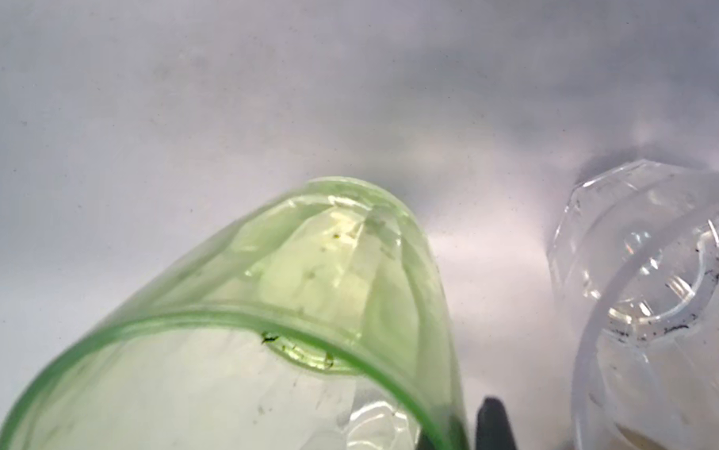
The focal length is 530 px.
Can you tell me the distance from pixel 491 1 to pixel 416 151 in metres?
0.057

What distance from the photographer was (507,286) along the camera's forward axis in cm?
19.9

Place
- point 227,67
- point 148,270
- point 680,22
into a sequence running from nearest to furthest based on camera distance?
1. point 680,22
2. point 227,67
3. point 148,270

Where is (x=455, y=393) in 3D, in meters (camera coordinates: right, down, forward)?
(0.028, 0.043, 0.156)

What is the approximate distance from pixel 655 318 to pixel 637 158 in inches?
2.22

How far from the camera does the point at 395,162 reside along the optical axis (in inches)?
7.72

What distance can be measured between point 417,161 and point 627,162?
76 mm

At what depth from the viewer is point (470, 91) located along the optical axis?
0.184 meters

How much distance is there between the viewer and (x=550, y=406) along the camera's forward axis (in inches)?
8.17

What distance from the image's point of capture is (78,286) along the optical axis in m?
0.232

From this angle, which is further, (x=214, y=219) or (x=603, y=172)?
(x=214, y=219)

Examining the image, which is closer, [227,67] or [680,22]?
[680,22]

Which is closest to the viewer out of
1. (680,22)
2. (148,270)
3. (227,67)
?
(680,22)

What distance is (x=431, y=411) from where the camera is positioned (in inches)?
3.56

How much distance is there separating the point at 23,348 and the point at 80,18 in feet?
0.402

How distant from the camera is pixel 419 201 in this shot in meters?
0.198

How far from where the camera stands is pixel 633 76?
171 mm

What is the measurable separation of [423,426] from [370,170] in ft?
0.387

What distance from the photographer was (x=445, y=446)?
85 mm

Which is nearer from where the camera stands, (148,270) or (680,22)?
(680,22)

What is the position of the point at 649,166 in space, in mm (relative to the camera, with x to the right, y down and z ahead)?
(105, -19, 177)

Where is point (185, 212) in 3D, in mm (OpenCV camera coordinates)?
(-63, -7, 216)

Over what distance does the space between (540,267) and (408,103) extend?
0.246 feet
